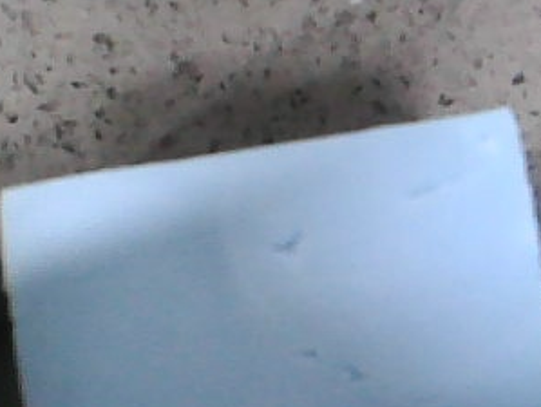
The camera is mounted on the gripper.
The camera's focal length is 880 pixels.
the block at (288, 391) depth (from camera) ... 10 centimetres
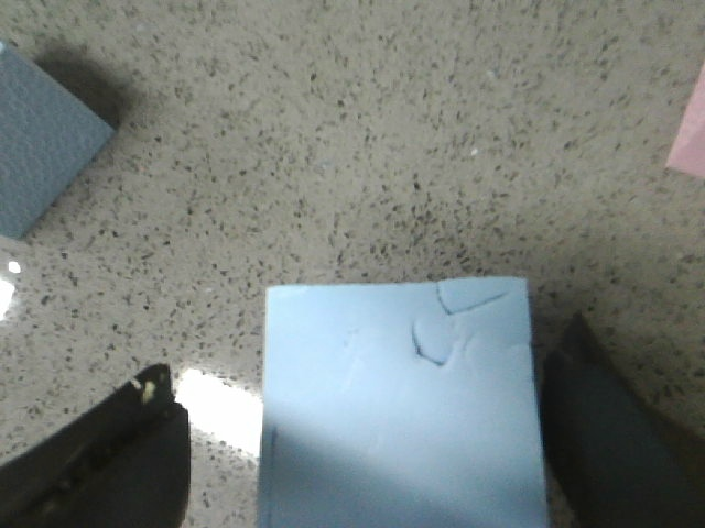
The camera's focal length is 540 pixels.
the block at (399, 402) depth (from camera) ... 11 centimetres
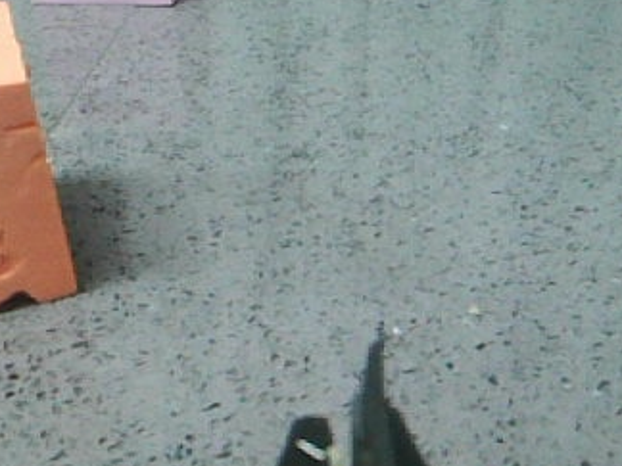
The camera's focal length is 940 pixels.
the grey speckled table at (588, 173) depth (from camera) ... 28 centimetres
